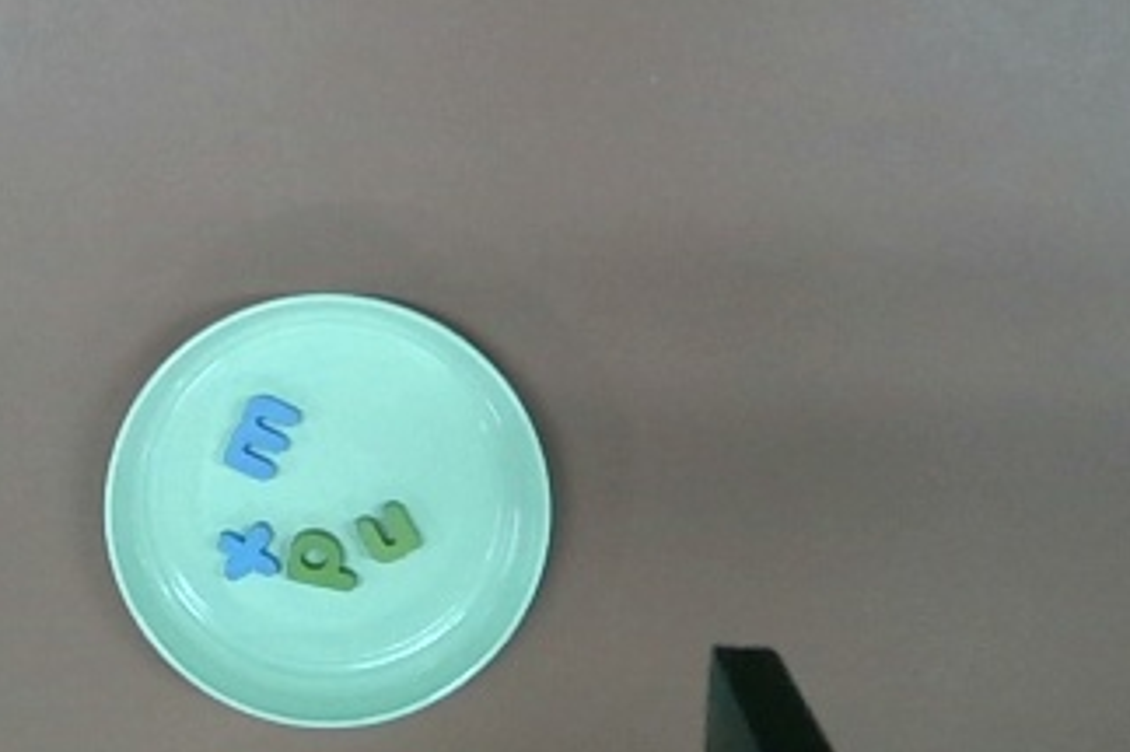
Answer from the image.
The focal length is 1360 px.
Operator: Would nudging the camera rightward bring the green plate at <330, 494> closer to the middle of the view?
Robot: no
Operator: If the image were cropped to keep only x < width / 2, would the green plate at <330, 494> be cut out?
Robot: no
